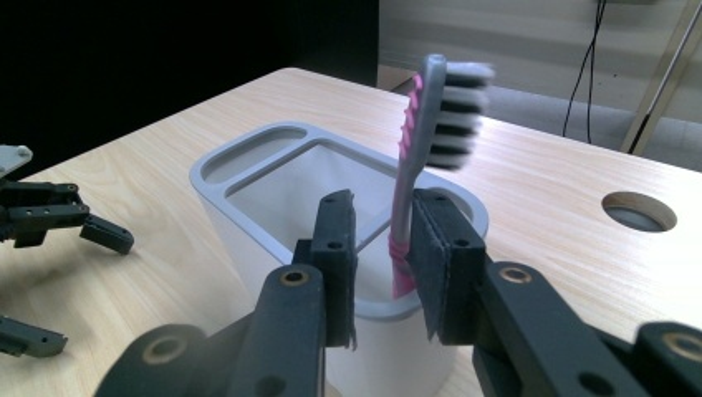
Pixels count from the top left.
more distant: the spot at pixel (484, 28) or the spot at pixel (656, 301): the spot at pixel (484, 28)
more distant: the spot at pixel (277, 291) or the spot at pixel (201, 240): the spot at pixel (201, 240)
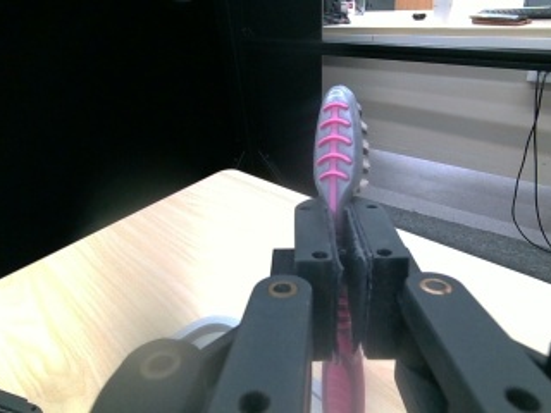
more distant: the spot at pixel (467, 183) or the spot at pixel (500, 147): the spot at pixel (467, 183)
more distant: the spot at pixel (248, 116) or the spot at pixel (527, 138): the spot at pixel (248, 116)
